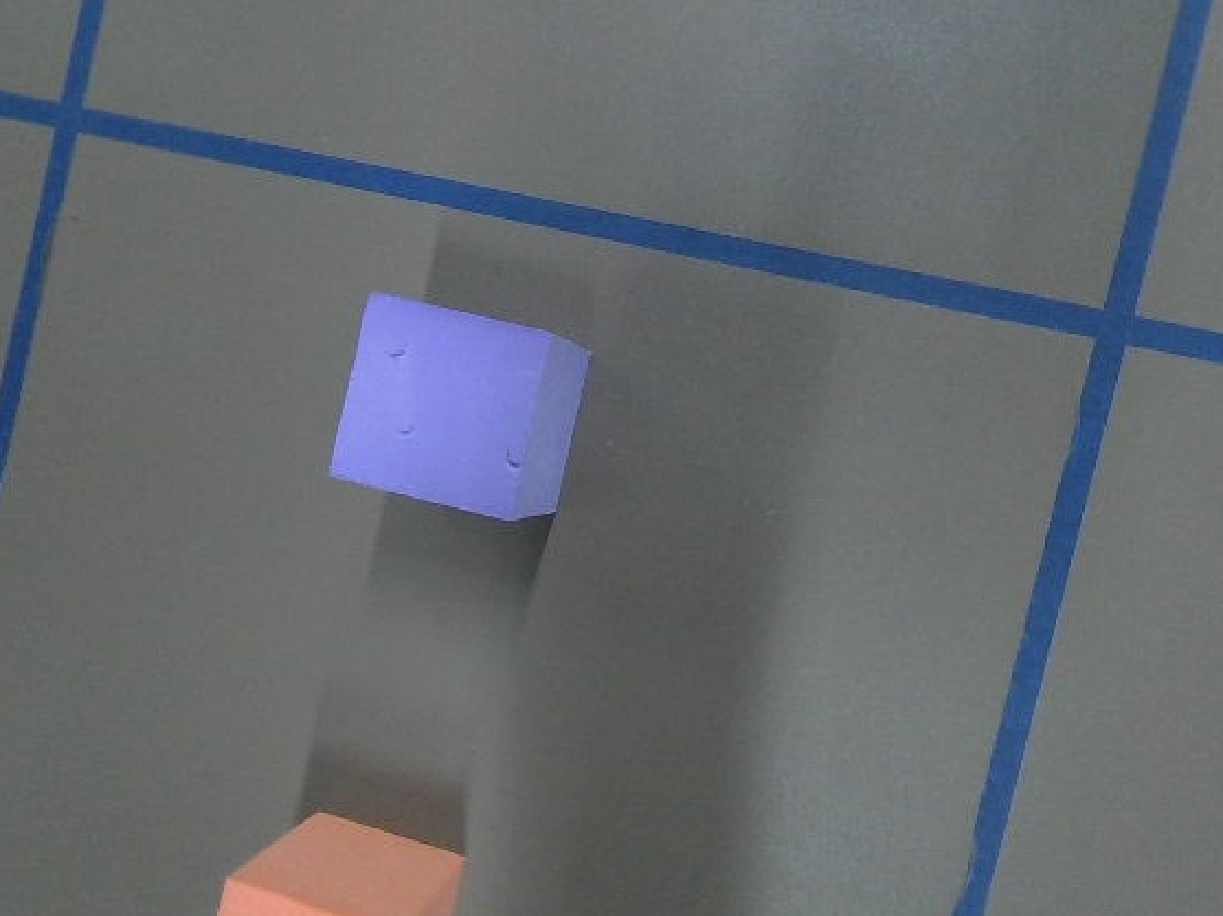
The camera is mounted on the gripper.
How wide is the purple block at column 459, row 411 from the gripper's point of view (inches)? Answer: 3.1 inches.
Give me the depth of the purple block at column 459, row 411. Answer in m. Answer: 0.315 metres.
